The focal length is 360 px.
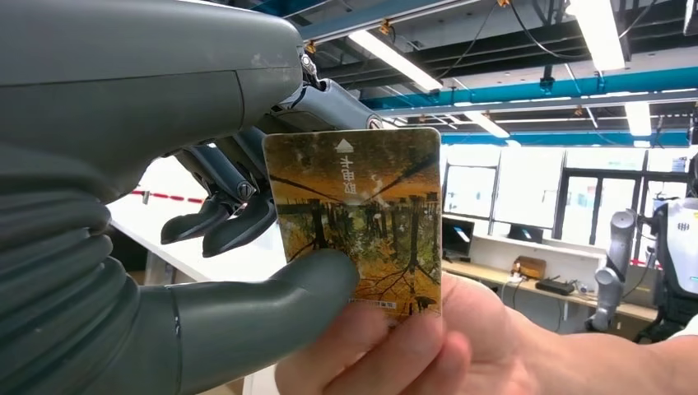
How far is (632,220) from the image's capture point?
61.04 inches

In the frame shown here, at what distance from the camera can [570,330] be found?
7.323 feet
